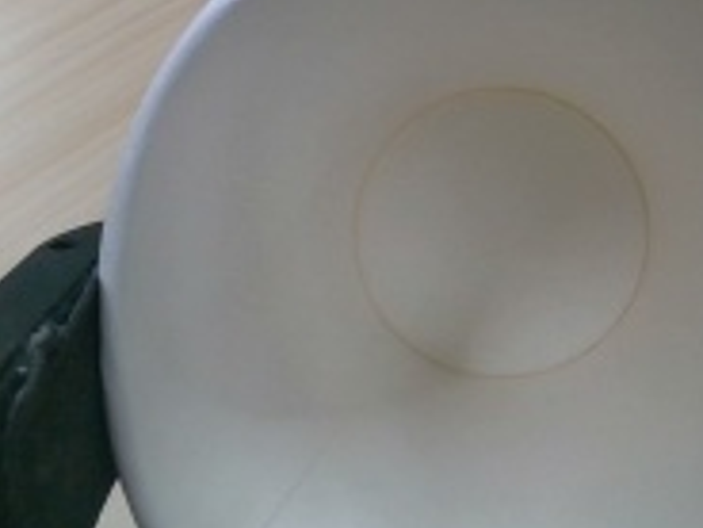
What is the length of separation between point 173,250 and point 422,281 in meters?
0.039

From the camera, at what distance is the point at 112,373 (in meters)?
0.084

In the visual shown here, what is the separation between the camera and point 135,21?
0.328m

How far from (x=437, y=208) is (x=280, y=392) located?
0.032 meters

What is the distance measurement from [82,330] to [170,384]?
1.3 cm

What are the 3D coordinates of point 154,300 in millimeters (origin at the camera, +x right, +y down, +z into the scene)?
(-20, 4, 86)

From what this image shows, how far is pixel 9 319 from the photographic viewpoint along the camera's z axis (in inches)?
2.98

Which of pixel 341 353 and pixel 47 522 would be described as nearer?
pixel 47 522

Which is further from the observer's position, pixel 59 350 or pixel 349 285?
pixel 349 285

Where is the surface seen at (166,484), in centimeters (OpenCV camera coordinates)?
(-1.9, 2.2, 8.5)

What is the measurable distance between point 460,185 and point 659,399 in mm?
36

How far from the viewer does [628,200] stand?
0.343ft

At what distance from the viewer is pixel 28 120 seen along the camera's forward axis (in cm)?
29.1

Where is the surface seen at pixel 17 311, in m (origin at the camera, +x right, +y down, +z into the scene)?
(-0.031, 0.004, 0.077)

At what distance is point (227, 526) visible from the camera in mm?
88

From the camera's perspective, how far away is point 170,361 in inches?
3.49

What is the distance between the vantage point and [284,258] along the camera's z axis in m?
0.100

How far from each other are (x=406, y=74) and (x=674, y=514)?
5.6 centimetres

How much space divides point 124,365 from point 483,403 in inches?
1.89

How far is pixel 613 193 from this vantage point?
0.343ft

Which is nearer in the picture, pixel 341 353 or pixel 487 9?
pixel 487 9
